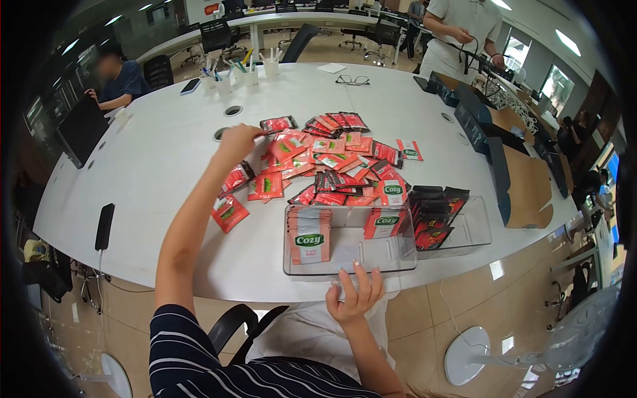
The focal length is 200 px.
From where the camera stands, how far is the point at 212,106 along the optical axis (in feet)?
1.978

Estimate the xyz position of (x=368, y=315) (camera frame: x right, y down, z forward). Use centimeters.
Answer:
(11.8, 30.0, 44.8)

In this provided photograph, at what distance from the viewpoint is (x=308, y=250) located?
1.067 ft

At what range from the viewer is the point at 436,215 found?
31.1cm

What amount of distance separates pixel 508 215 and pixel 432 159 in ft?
0.926

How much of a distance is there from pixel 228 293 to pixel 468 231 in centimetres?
52.8

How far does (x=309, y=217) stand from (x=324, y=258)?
8.2cm

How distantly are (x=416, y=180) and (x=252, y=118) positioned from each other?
0.491m

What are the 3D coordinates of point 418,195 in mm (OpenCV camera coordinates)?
(166, -4, 324)

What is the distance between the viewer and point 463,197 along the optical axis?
13.09 inches

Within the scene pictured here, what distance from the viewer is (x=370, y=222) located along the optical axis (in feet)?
1.116

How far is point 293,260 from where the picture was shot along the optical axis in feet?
1.084

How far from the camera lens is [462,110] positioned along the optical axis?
621 millimetres

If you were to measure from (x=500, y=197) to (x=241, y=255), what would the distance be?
0.682 meters

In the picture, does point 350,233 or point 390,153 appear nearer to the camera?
point 350,233

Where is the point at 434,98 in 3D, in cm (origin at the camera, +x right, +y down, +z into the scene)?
(49.8, -44.2, 72.7)

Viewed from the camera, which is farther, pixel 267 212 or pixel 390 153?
pixel 390 153

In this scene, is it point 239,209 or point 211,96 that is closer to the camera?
point 239,209

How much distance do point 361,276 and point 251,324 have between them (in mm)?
461

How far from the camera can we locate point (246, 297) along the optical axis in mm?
308

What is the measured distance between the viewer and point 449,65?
0.808 metres
